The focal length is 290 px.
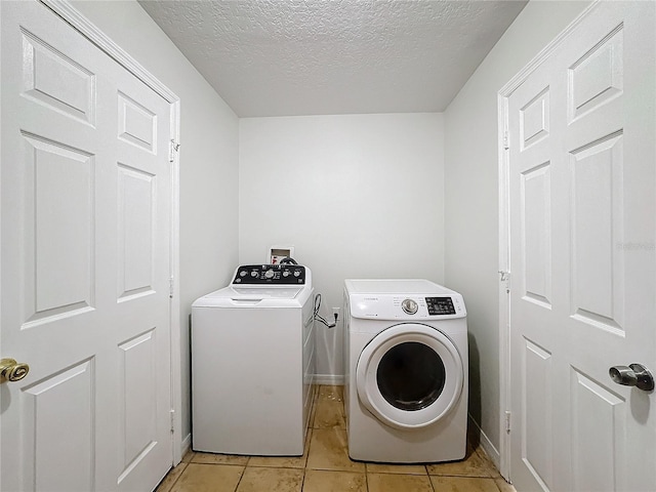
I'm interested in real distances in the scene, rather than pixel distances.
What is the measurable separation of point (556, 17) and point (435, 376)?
1.76m

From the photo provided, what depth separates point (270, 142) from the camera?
264 cm

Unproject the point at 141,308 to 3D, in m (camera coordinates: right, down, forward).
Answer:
(-0.88, 0.29, 1.37)

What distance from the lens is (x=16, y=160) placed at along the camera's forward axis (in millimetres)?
842

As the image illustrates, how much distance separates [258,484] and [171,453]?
1.69 feet

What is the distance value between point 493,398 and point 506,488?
1.34 ft

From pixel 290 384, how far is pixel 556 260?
143 cm

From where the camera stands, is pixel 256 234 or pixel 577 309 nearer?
pixel 577 309

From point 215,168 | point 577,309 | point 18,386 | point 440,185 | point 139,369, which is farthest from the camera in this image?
point 440,185

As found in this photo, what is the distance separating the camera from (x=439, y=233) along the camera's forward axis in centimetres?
257

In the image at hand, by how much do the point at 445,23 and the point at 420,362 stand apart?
6.02 ft

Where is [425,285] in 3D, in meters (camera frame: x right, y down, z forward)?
(0.69, 0.28, 2.05)

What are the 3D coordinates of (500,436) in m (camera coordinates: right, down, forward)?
(0.92, 1.02, 1.56)

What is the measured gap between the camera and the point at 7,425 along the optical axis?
82cm

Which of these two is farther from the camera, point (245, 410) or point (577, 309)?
point (245, 410)

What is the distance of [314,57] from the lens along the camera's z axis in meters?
1.78

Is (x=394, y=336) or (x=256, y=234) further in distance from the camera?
(x=256, y=234)

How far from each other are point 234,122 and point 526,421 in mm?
2840

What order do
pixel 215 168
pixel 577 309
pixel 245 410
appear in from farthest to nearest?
pixel 215 168, pixel 245 410, pixel 577 309

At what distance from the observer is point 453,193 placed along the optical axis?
2334mm

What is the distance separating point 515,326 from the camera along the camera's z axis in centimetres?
147

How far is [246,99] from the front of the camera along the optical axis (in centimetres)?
232

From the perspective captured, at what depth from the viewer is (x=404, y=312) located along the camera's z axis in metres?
1.62
